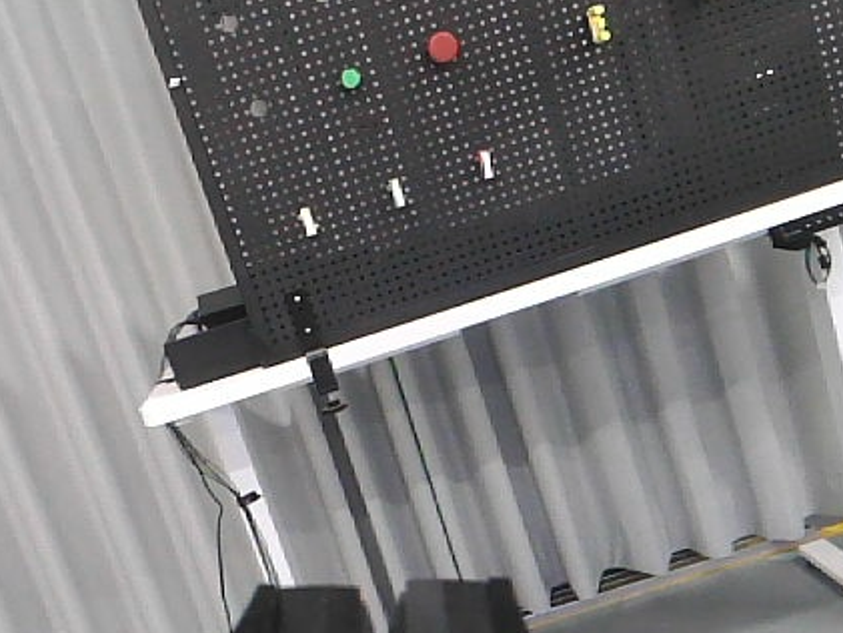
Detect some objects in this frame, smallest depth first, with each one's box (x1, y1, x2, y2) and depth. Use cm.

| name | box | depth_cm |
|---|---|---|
| red knob | [429, 30, 463, 64] | 128.5 |
| yellow peg | [587, 4, 613, 46] | 131.2 |
| black clamp | [286, 290, 348, 415] | 133.6 |
| metal stand | [204, 407, 298, 587] | 160.8 |

